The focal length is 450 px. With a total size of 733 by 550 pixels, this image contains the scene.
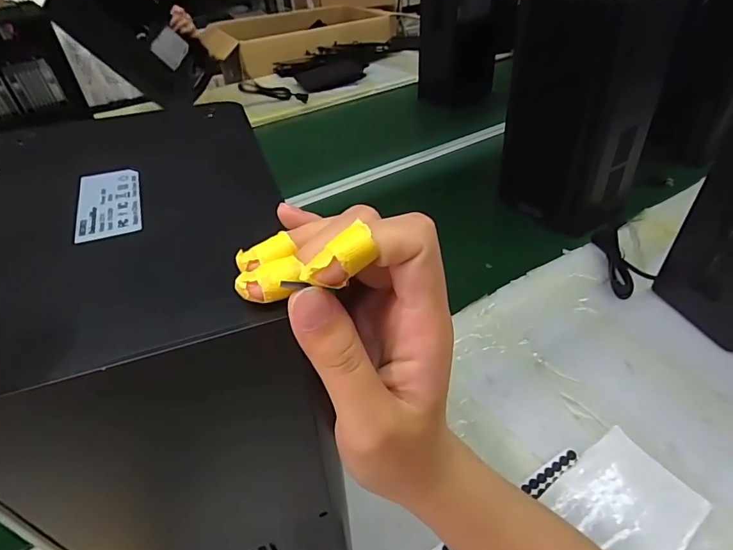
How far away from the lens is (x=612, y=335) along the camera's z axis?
1.928ft

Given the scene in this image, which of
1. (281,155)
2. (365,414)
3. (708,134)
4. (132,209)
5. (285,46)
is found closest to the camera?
(365,414)

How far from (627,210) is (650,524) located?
558mm

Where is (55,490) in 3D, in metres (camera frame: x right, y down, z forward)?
(-0.238, 0.165, 0.357)

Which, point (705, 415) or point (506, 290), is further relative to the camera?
point (506, 290)

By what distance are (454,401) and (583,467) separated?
0.483 feet

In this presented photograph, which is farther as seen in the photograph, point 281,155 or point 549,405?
point 281,155

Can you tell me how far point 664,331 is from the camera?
57.1cm

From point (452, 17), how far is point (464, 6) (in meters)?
0.038

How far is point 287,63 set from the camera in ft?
5.131

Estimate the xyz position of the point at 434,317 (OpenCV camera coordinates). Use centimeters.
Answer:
(2.4, 1.5, 16.1)

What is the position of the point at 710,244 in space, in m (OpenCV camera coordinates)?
(0.421, -0.037, 0.540)

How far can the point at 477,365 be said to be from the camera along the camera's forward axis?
1.827ft

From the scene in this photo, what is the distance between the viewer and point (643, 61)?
0.628 meters

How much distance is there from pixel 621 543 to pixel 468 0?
3.937 ft

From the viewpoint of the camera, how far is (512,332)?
0.593 m

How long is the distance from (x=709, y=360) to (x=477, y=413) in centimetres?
30.7

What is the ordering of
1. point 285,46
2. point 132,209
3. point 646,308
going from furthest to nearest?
point 285,46 > point 646,308 > point 132,209

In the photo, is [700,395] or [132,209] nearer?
[132,209]

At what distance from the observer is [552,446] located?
1.565ft

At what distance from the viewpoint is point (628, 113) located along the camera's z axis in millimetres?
660

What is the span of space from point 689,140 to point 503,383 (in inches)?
25.22

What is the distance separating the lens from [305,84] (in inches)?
53.92
